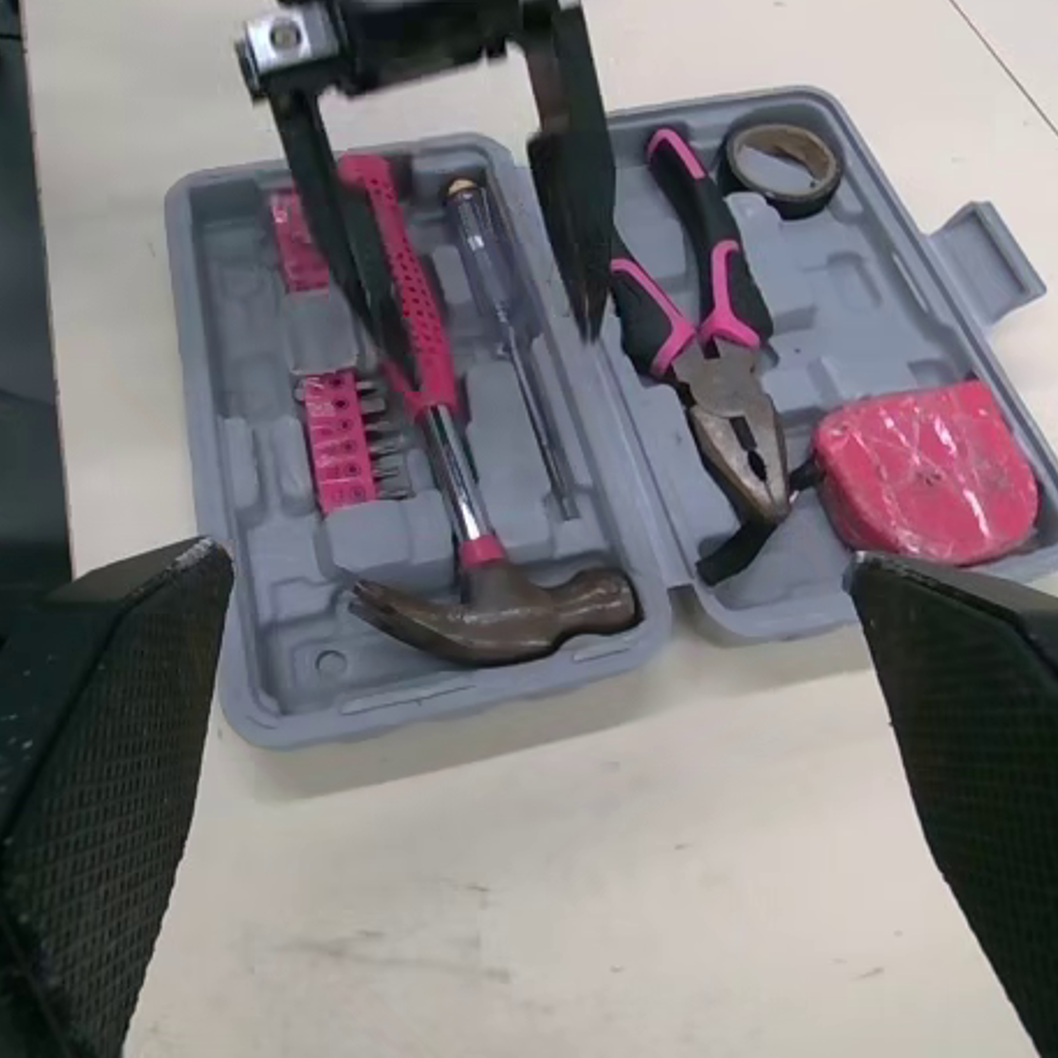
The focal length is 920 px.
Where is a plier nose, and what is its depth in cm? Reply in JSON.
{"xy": [711, 357], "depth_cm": 28.7}
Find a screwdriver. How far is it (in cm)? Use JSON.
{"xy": [485, 253], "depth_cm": 30.2}
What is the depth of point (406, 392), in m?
0.270
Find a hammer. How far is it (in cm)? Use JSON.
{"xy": [510, 619], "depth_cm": 23.8}
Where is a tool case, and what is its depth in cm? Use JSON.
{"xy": [885, 306], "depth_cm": 30.2}
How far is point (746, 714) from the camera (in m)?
0.249
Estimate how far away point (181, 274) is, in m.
0.288
